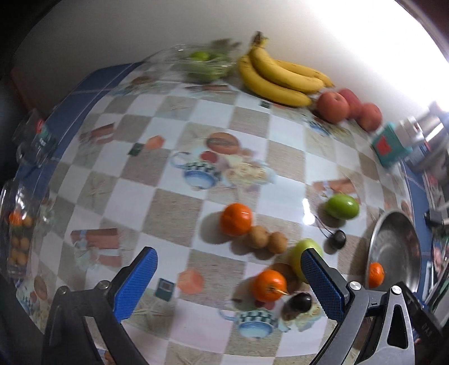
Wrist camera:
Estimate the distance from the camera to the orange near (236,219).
approx. 17.6 cm
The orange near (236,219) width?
approx. 3.3 cm
